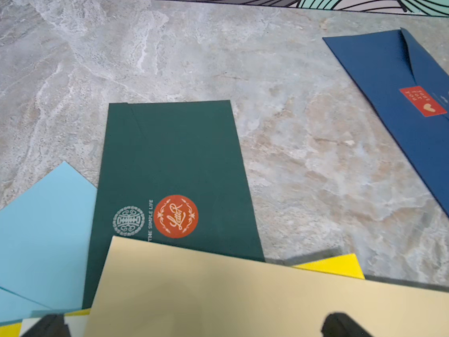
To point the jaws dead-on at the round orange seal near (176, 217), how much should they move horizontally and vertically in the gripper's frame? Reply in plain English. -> The sideways and vertical offset from the gripper's axis to the round orange seal near (176, 217) is 12 mm left and 22 mm down.
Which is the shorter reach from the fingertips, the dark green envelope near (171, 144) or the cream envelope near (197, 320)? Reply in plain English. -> Of the dark green envelope near (171, 144) and the cream envelope near (197, 320), the one closer to the gripper's fingertips is the cream envelope.
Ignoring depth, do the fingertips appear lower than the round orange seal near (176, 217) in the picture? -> Yes.
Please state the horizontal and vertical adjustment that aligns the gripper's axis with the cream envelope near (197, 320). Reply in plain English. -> The sideways and vertical offset from the gripper's axis to the cream envelope near (197, 320) is 2 mm right and 51 mm down.
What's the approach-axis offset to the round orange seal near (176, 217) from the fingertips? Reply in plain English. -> The gripper's remaining advance to be level with the round orange seal near (176, 217) is 88 mm.
